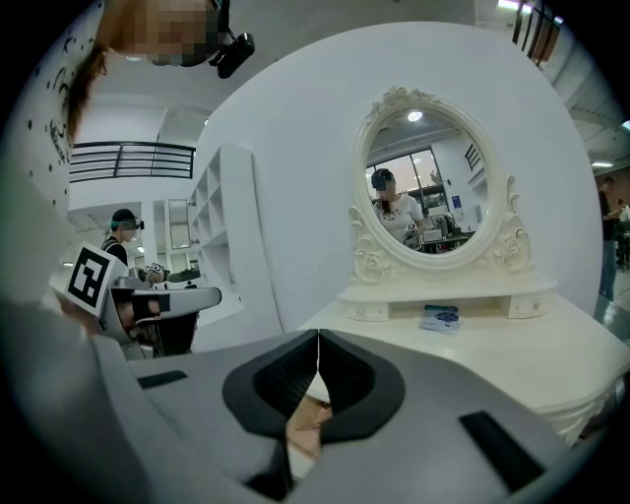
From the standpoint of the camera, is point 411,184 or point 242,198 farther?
point 242,198

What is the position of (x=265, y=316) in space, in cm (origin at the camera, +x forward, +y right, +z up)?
(97.9, -36.6, -43.2)

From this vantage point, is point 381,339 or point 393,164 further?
point 393,164

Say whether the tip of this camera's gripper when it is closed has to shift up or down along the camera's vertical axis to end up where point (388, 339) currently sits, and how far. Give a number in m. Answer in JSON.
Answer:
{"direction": "down", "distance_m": 0.181}

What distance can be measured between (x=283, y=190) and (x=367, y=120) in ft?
1.870

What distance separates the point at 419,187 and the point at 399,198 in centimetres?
8.7

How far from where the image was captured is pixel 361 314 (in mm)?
482

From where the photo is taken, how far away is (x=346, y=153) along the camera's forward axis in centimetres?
57.4

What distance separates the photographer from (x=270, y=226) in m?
0.959

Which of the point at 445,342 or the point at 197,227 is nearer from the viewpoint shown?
the point at 445,342

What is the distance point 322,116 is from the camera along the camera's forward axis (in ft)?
1.974

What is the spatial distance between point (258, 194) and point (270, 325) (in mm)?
955

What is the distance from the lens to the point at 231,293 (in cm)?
123.6

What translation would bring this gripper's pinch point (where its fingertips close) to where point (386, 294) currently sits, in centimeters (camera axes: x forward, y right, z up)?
(35.5, 23.8, -7.8)

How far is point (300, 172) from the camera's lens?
2.431ft

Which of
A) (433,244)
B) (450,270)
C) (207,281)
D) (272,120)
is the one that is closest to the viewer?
(450,270)

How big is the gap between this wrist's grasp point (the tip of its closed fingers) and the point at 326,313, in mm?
541

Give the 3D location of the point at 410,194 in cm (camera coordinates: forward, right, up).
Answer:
(47.3, 34.6, 22.6)

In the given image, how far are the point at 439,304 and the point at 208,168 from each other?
1.680 meters

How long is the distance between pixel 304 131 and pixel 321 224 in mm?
543

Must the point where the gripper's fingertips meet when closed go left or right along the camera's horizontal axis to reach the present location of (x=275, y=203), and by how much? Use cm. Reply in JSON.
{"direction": "left", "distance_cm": 25.9}

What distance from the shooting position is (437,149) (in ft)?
1.252

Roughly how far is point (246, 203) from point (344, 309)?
91.2cm

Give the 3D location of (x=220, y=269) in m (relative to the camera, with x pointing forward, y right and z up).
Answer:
(1.374, -0.989, -0.141)

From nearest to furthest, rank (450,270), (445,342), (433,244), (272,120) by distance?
(445,342) → (450,270) → (433,244) → (272,120)

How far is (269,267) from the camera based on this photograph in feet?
3.395

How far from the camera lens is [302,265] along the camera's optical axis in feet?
2.738
